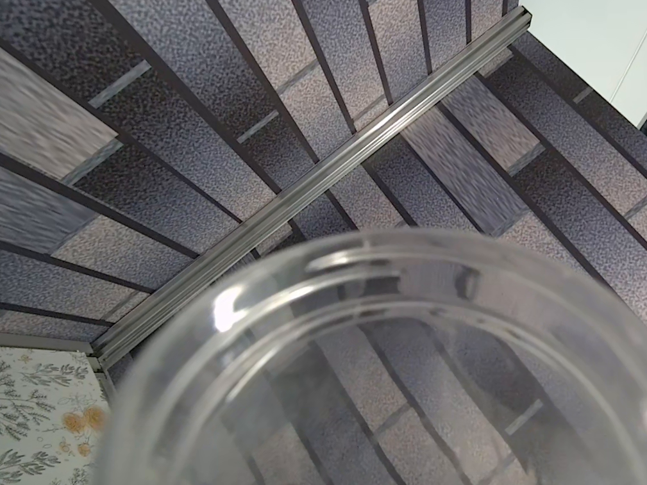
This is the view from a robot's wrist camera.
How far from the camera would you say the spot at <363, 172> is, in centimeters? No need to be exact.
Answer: About 80 cm.
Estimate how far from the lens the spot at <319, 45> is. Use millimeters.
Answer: Close to 611 mm.
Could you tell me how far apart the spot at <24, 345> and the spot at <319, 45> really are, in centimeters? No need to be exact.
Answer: Close to 57 cm.
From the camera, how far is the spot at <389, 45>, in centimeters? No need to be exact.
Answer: I'd say 68 cm.
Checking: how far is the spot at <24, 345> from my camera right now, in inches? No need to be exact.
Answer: Estimated at 27 in.
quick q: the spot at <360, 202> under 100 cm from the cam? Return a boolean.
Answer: True
